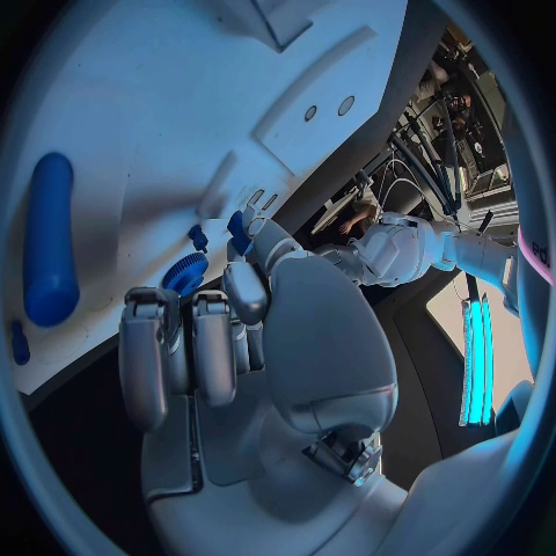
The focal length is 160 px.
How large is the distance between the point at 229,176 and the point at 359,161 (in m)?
0.453

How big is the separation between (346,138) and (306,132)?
4.64 inches

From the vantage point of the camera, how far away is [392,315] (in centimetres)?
216.4

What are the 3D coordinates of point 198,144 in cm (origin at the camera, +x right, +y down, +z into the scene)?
(-4.2, -6.1, 7.0)

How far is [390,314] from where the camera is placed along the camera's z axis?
2.206 meters

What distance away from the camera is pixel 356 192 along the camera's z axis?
132.4 centimetres

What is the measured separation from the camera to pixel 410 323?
1.720m

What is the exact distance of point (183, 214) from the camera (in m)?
0.106

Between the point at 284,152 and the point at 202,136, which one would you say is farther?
the point at 284,152

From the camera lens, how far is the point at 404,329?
1.746m

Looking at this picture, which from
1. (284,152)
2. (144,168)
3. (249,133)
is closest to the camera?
(144,168)

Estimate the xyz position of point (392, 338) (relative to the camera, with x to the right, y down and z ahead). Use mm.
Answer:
(1723, 704, 1832)

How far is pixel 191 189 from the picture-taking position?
9.3 centimetres

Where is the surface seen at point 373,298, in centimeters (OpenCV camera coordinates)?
(197.2, 31.3, 271.7)

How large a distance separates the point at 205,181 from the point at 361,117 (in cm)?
20.8

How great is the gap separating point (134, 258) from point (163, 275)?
5.7 centimetres

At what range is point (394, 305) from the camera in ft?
7.523

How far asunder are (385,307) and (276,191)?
3126 millimetres

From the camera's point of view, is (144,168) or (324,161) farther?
(324,161)

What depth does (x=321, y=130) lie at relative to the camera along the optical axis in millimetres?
124

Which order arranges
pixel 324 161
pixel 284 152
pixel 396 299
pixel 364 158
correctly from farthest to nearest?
pixel 396 299, pixel 364 158, pixel 324 161, pixel 284 152

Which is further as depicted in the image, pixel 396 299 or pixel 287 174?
pixel 396 299

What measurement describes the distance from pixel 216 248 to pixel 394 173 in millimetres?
1517
